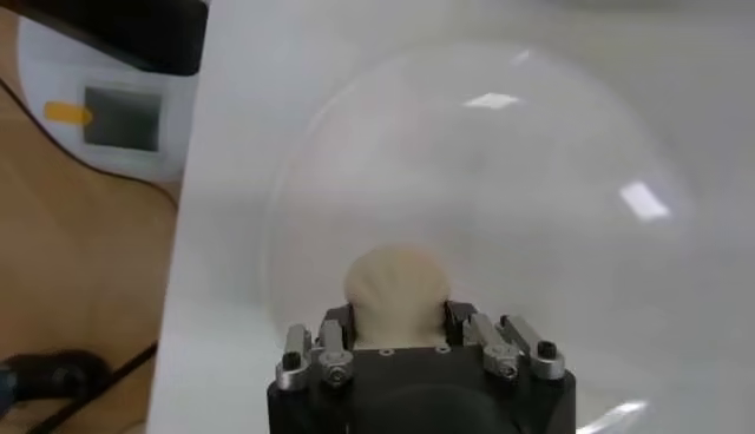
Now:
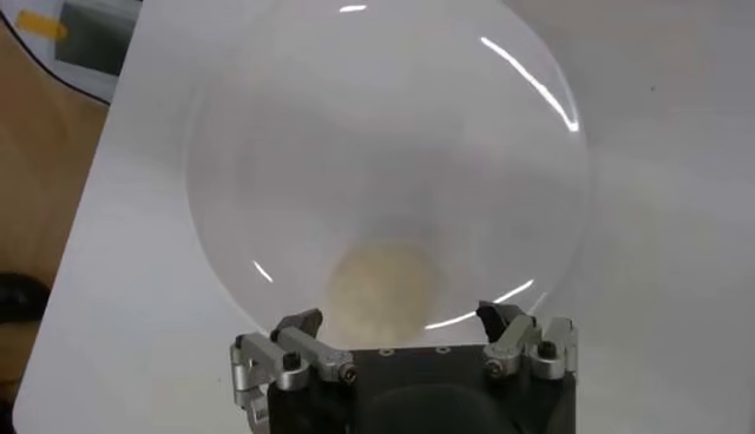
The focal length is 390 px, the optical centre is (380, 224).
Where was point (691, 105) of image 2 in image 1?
out of view
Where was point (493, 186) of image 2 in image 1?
[586, 268]
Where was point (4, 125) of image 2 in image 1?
[43, 208]
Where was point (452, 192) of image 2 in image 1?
[543, 281]
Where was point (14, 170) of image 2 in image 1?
[58, 250]
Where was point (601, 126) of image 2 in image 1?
[691, 183]
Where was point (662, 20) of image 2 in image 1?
[744, 55]
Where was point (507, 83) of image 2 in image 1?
[587, 156]
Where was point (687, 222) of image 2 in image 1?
out of view
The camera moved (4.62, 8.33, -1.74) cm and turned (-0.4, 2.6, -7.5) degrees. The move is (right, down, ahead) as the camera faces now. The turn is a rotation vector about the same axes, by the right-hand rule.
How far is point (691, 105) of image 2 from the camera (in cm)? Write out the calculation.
Same point in image 1: out of view, so can't triangulate
Estimated depth: about 35.0 cm
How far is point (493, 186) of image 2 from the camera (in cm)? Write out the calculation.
Same point in image 1: (586, 268)
Lens distortion: small
Corrected for the turn = (586, 268) rotated by (0.4, -2.6, 7.5) degrees = (557, 289)
Parallax in y = 289 - 186 = 103 px
Pixels from centre = 289 - 224 = 65 px
Depth = (focal length * move down - pixels from centre * move ahead) / parallax = (390 * 8.33 - 65 * (-1.74)) / 103 = (3248.7 - (-113.1)) / 103 = 3361.8 / 103 = 32.6 cm
